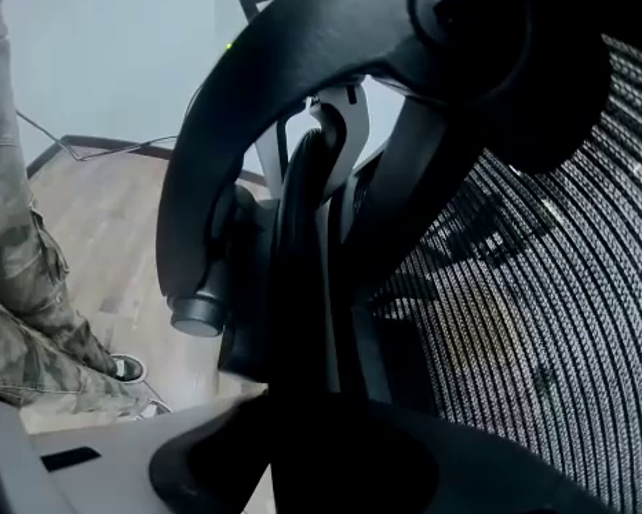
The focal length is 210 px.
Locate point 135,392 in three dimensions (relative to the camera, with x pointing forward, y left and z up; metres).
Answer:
(0.507, 0.703, -0.500)

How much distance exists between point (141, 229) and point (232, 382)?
3.228 ft

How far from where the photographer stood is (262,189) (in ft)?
5.639

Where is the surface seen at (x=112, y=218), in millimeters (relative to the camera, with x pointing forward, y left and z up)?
(874, 1192, 274)

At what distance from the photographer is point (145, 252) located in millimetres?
879

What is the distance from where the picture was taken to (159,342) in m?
0.676

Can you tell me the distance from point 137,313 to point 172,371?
1.030 feet

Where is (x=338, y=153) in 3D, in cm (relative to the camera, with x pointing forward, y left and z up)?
(18.3, -1.7, 9.3)

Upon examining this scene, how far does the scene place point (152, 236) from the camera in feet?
3.139

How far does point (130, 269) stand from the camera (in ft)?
2.569

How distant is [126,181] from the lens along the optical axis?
3.527ft

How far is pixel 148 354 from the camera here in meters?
0.620

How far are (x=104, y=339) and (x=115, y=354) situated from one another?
3.75 inches

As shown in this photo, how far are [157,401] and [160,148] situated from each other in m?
1.785

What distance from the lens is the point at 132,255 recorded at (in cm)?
83.0

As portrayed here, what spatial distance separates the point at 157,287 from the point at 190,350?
1.176 feet

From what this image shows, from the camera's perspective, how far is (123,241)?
33.02 inches
